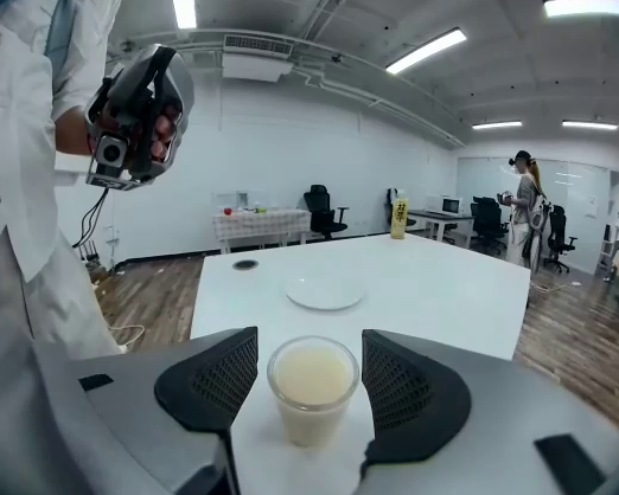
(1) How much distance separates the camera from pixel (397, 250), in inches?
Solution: Estimated at 22.7 inches.
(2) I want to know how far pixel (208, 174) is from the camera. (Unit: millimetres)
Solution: It's about 2344 millimetres away.
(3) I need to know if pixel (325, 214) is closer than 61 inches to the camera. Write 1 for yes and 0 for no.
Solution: 0
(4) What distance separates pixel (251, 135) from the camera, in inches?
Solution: About 95.4 inches.
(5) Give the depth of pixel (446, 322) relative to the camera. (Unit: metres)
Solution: Estimated at 0.230 metres.
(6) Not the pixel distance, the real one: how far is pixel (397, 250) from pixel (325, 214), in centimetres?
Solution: Somewhere around 238.3 centimetres.
